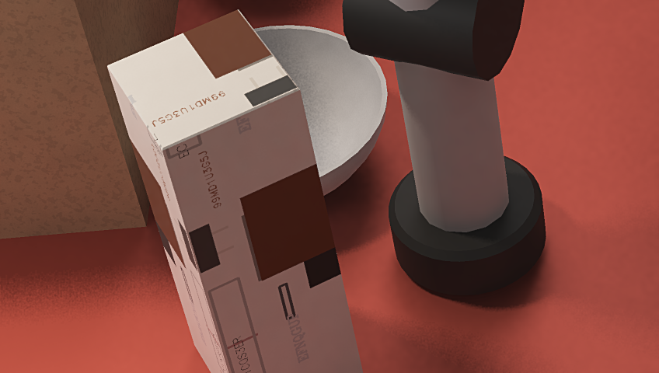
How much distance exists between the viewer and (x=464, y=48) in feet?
3.000

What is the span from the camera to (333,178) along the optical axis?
106.8cm

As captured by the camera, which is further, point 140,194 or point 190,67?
point 140,194

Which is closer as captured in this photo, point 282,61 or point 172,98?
point 172,98

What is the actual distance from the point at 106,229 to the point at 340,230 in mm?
140

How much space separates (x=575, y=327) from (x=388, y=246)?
4.83 inches

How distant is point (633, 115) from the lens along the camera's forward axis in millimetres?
1122

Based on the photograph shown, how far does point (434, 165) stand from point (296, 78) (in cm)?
19.1

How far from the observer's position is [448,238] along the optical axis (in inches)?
40.40

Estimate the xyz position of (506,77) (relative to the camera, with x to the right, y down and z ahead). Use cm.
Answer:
(10.7, -6.6, 116.2)

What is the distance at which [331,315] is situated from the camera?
0.973 meters

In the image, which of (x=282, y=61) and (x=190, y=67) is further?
(x=282, y=61)

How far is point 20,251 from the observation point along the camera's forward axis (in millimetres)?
1120

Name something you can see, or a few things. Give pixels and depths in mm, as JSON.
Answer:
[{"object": "box", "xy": [238, 200], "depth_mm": 896}]

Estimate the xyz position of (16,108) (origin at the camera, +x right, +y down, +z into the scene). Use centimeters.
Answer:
(-17.2, -4.3, 105.6)

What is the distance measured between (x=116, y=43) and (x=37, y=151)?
0.076 m

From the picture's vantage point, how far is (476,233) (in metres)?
1.025

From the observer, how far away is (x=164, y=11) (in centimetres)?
121.8
